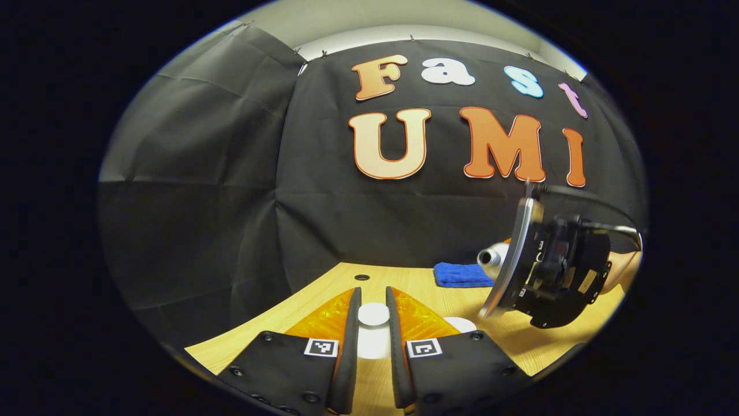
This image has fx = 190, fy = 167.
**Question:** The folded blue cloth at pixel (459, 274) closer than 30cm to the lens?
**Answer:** no

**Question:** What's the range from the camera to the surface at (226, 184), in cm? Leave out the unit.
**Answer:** 44.5

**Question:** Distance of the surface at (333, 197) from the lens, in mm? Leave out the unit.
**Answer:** 748

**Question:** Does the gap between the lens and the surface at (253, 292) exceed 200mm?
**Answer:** yes

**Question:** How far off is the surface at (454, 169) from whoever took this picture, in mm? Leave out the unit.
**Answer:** 608

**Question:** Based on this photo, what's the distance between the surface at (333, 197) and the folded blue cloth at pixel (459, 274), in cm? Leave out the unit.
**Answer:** 59.1

